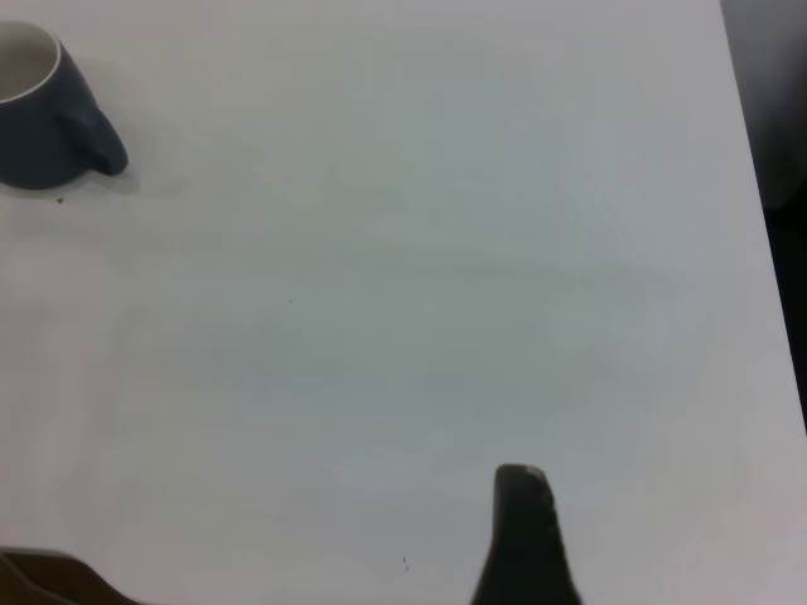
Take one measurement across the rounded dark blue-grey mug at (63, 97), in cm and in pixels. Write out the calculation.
Physical size: about 9.5 cm
Edge pixels: (63, 47), (63, 183)
Size in the image = 183 - 47 = 136 px
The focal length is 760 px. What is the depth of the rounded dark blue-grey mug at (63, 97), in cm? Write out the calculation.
Depth = focal length * physical size / size in the image = 760 * 9.5 / 136 = 53.1 cm
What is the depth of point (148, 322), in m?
0.508
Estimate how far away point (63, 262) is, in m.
0.526
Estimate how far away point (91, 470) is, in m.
0.461
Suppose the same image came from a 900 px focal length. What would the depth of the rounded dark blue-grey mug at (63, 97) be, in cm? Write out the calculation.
Depth = focal length * physical size / size in the image = 900 * 9.5 / 136 = 62.9 cm
